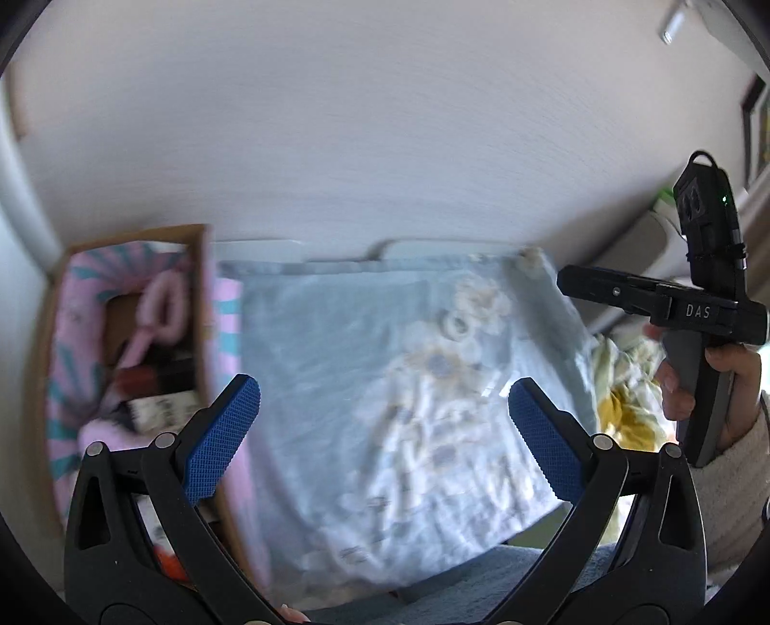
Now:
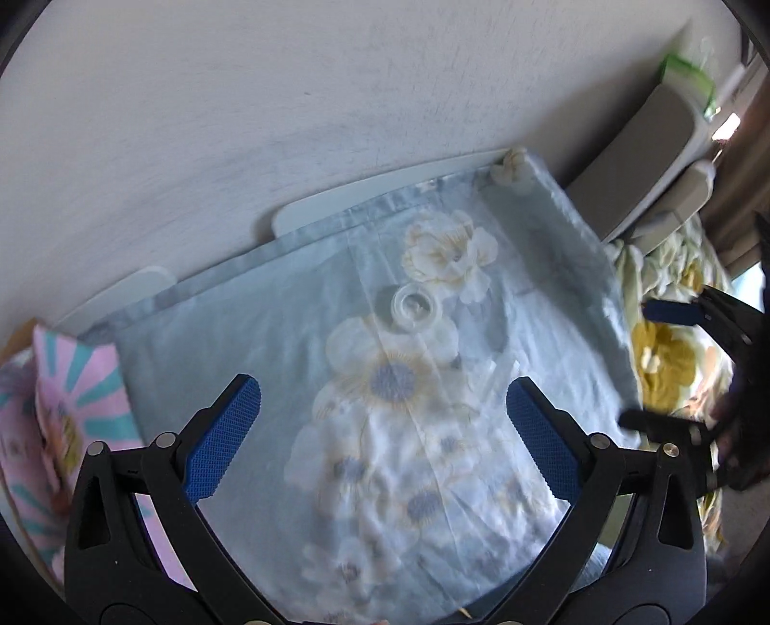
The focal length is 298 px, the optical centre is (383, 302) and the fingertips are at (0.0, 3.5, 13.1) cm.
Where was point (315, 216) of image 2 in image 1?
[408, 255]
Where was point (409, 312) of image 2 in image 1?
[454, 328]
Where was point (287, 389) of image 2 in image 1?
[371, 351]
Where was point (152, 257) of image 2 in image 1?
[302, 236]
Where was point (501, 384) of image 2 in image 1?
[502, 387]
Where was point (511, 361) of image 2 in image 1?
[510, 375]
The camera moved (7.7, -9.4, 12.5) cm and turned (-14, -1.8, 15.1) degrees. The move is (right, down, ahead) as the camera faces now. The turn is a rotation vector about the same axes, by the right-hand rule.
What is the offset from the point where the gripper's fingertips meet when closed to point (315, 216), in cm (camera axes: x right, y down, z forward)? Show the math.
In image 1: (408, 255)
Lens distortion: small
Without the rotation = (408, 255) rotated by (14, 1.8, -15.1) degrees = (395, 170)
Shift in x = 395 - 315 = 80 px
Pixels from centre = 395 - 383 = 12 px
Depth = (focal length × move right - pixels from centre × move ahead) / shift = (298 × 7.7 - 12 × 12.5) / 80 = (2294.6 - 150) / 80 = 2144.6 / 80 = 26.8 cm
Right of the camera ≈ -6.4 cm
Down from the camera ≈ -8.1 cm
From the fingertips = (right, down, depth) - fingertips = (-6.4, -8.1, 26.8) - (0.0, 3.5, 13.1) = (-6.4, -11.6, 13.7) cm
Would closing now pinch that exact spot? no
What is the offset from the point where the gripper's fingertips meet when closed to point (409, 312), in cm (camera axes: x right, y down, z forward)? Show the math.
In image 1: (454, 328)
Lens distortion: small
Without the rotation = (454, 328) rotated by (14, 1.8, -15.1) degrees = (460, 234)
Shift in y = 234 - 312 = -78 px
Pixels from centre = 234 - 302 = -68 px
Depth = (focal length × move down - pixels from centre × move ahead) / shift = (298 × (-9.4) - (-68) × 12.5) / (-78) = (-2801.2 - (-850)) / (-78) = -1951.2 / (-78) = 25.0 cm
Right of the camera = (x - centre x) × depth / focal length = (409 - 383) × 25.0 / 298 = 2.2 cm
Down from the camera = (y - centre y) × depth / focal length = (312 - 302) × 25.0 / 298 = 0.8 cm
From the fingertips = (right, down, depth) - fingertips = (2.2, 0.8, 25.0) - (0.0, 3.5, 13.1) = (2.2, -2.7, 11.9) cm
Would closing now pinch that exact spot? no
